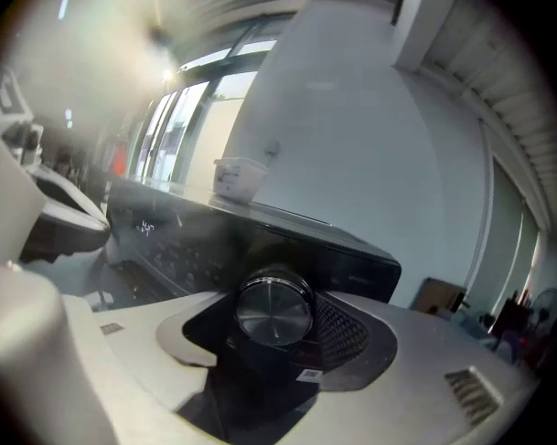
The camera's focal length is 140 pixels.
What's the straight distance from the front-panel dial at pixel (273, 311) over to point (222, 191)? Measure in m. 0.305 metres
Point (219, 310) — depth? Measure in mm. 70 millimetres
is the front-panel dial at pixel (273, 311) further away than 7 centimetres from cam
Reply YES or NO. YES
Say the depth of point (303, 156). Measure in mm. 832 millimetres
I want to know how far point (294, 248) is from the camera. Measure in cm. 10.6 centimetres
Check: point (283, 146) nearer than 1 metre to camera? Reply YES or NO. YES
